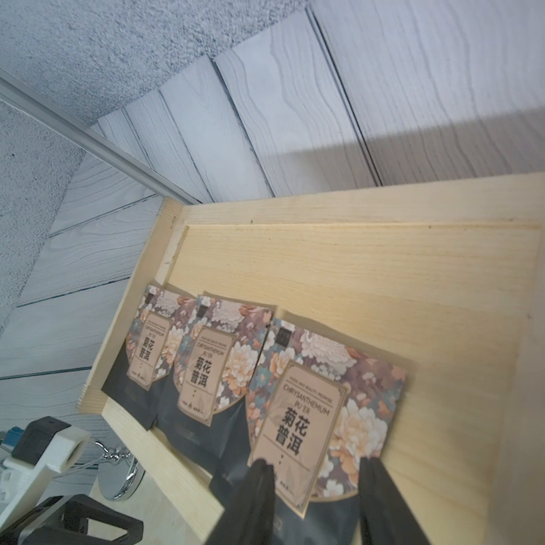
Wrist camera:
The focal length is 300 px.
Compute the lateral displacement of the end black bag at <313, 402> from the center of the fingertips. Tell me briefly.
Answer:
Close to 0.3 cm left.
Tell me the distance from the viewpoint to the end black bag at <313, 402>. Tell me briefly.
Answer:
About 13.8 cm from the camera.
